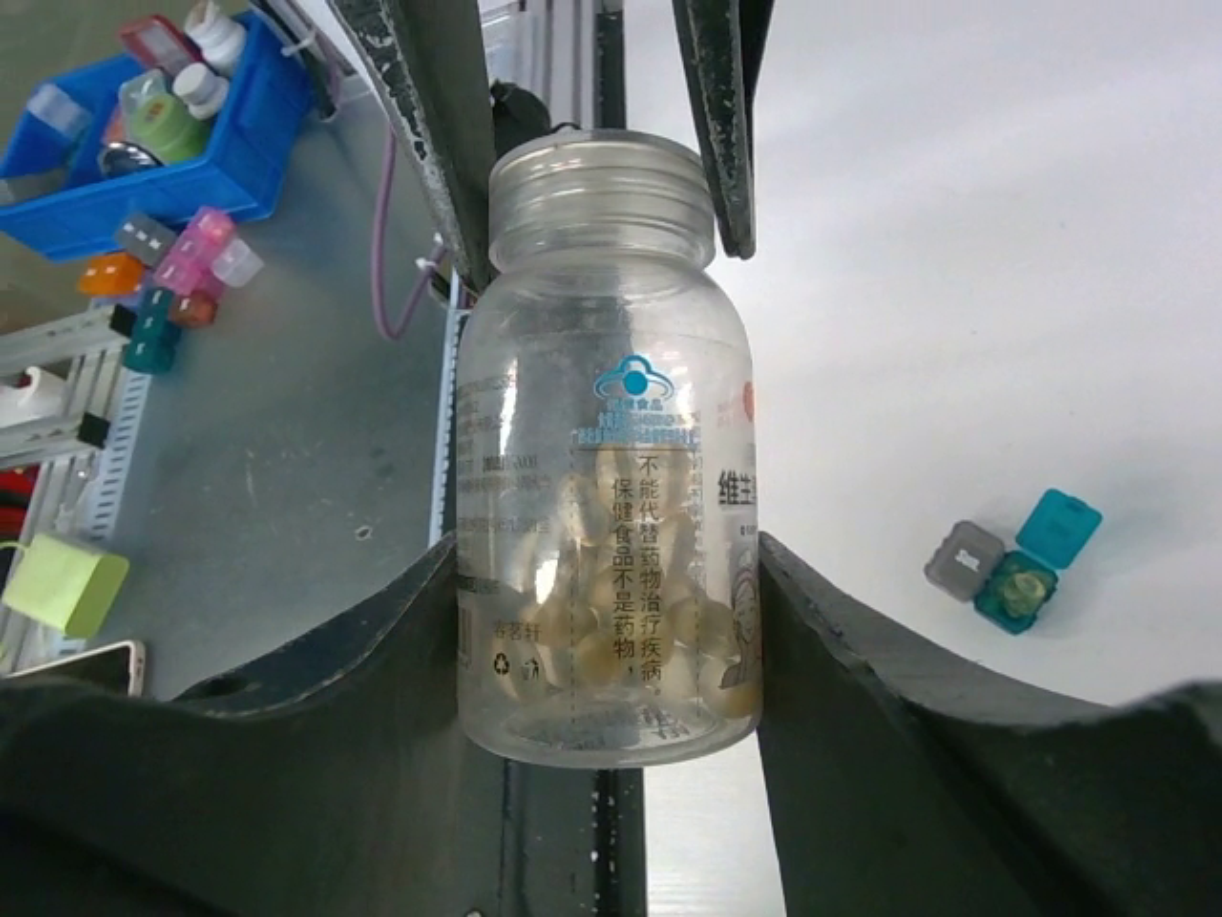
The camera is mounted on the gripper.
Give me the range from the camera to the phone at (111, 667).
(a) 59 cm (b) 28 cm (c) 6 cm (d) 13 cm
a
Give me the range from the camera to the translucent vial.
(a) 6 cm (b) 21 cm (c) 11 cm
c
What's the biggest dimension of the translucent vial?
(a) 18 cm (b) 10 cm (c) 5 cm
b
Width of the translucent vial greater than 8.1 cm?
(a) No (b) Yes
a
